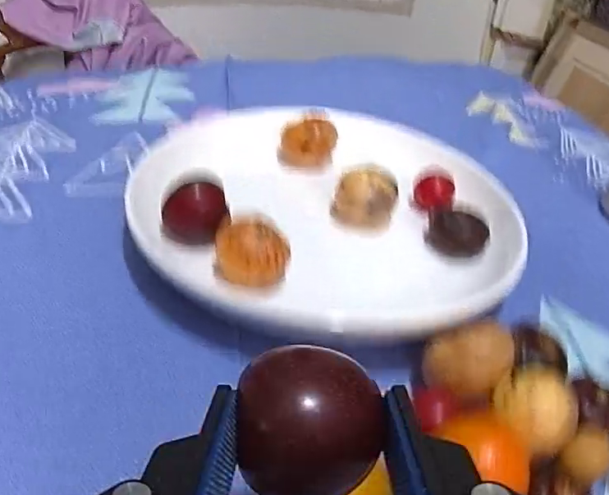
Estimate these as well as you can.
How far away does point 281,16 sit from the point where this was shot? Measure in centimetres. 133 centimetres
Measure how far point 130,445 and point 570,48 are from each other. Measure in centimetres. 166 centimetres
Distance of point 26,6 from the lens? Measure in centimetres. 91 centimetres
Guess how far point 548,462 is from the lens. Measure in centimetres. 19 centimetres
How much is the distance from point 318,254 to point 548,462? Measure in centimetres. 18 centimetres
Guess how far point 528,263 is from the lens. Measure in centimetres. 34 centimetres
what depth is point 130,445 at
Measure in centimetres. 20 centimetres
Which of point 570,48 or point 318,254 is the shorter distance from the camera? point 318,254
